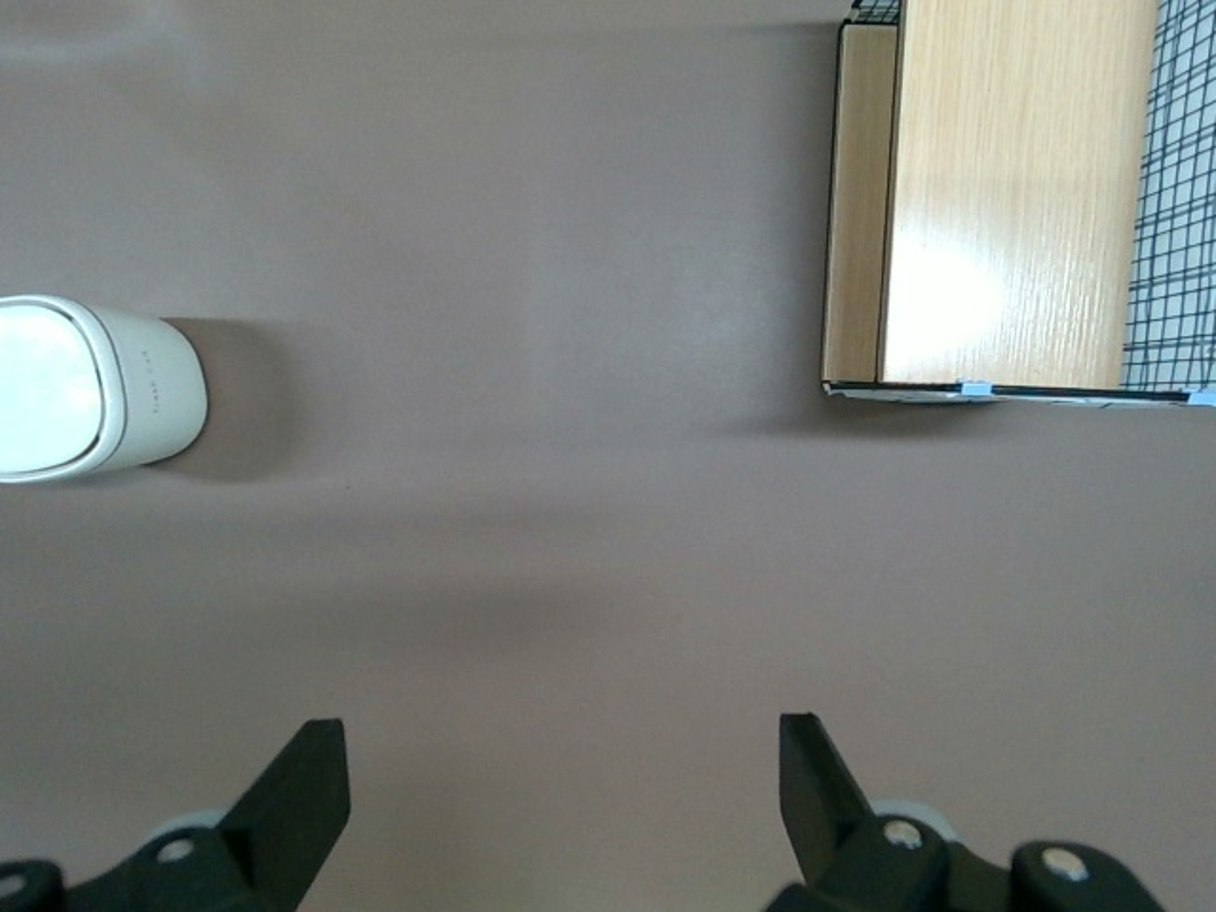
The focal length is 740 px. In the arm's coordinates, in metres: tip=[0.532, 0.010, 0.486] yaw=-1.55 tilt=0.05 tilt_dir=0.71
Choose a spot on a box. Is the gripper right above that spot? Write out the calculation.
Box: pixel (998, 190)
Going straight down, the gripper lands at: (626, 468)
Gap right in the image: about 0.238 m
Gap up in the image: about 0.185 m
Image right, in the arm's axes = (cos(yaw), sin(yaw)) = (cos(-1.55), sin(-1.55)) = (0.021, -1.000)
Image up, in the arm's axes = (-sin(yaw), cos(yaw)) = (1.000, 0.021)
Move = gap right * image right + gap up * image up = 0.238 * (0.021, -1.000) + 0.185 * (1.000, 0.021) = (0.190, -0.234) m
New position = tip + move = (0.532, 0.010) + (0.190, -0.234) = (0.722, -0.224) m
Length of the move = sqrt(0.190^2 + (-0.234)^2) = 0.301 m
Lined up (within 0.02 m)? 0.301 >= 0.02, so no
